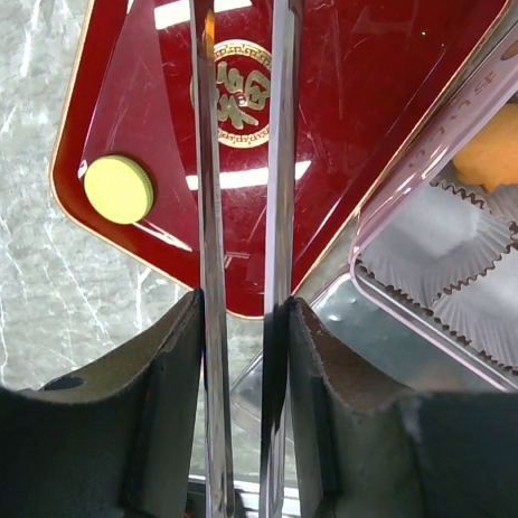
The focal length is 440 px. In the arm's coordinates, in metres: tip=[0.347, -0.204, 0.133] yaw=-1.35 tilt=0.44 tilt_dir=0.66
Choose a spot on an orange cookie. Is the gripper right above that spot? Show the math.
Orange cookie: pixel (509, 148)
Where the gripper would land: (298, 190)
Offset right in the picture ≈ 0.097 m
Offset up in the picture ≈ 0.037 m
Picture right, in the arm's axes = (cos(yaw), sin(yaw)) = (cos(-1.35), sin(-1.35)) = (0.219, -0.976)
Picture up, in the arm's axes = (-sin(yaw), cos(yaw)) = (0.976, 0.219)
Move = offset right × picture right + offset up × picture up = 0.097 × (0.219, -0.976) + 0.037 × (0.976, 0.219) = (0.057, -0.087) m
Target = tip + move = (0.347, -0.204) + (0.057, -0.087) = (0.404, -0.291) m
Length of the move = √(0.057² + (-0.087)²) = 0.104 m
Lined up (within 0.02 m)? 0.104 ≥ 0.02, so no
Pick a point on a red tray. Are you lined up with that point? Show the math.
Red tray: pixel (385, 43)
Where the gripper would land: (298, 190)
Offset right in the picture ≈ 0.039 m
Offset up in the picture ≈ 0.077 m
Picture right, in the arm's axes = (cos(yaw), sin(yaw)) = (cos(-1.35), sin(-1.35)) = (0.219, -0.976)
Picture up, in the arm's axes = (-sin(yaw), cos(yaw)) = (0.976, 0.219)
Move = offset right × picture right + offset up × picture up = 0.039 × (0.219, -0.976) + 0.077 × (0.976, 0.219) = (0.084, -0.021) m
Target = tip + move = (0.347, -0.204) + (0.084, -0.021) = (0.431, -0.225) m
Length of the move = √(0.084² + (-0.021)²) = 0.087 m
Lined up (within 0.02 m)? 0.087 ≥ 0.02, so no
